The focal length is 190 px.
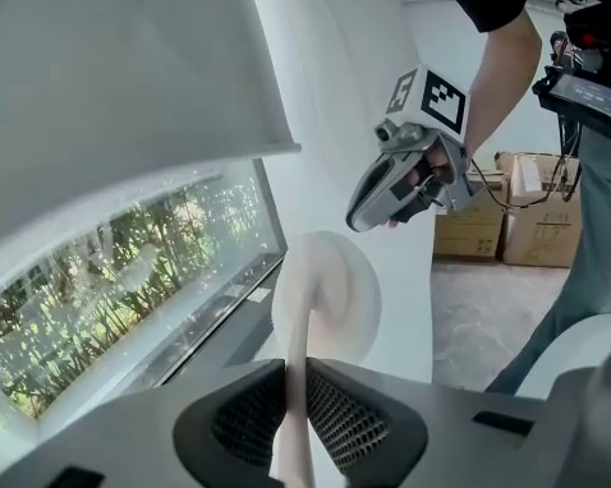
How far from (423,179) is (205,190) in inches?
15.95

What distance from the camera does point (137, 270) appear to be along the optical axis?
0.26 m

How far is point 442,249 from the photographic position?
1092mm

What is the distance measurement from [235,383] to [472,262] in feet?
4.80

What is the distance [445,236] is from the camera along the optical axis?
1.05m

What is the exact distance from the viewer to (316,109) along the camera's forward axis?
0.37 metres

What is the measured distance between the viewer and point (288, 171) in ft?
1.49

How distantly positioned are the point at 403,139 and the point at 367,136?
203 millimetres

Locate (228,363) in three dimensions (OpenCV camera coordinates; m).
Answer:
(-0.114, 0.176, 0.240)

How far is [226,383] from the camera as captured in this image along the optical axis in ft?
0.21

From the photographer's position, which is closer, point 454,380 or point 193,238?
point 193,238

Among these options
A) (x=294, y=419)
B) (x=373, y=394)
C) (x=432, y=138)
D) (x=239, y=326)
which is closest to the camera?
(x=373, y=394)

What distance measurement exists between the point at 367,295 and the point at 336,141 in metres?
0.35

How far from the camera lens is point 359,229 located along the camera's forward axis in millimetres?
221

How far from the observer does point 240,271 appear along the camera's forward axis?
0.47 metres

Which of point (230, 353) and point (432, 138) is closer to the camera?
point (432, 138)

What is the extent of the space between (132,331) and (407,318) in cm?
48.9

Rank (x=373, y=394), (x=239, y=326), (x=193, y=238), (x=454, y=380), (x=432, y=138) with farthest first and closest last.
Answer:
(x=454, y=380) > (x=193, y=238) > (x=239, y=326) > (x=432, y=138) > (x=373, y=394)

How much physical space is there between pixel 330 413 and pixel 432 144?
0.729ft

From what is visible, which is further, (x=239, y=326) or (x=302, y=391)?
(x=239, y=326)

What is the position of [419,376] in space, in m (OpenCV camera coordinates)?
(0.165, 0.181, 0.213)

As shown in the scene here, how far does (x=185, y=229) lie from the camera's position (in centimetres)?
35.6

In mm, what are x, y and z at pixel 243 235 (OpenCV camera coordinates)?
(-161, -23, 488)
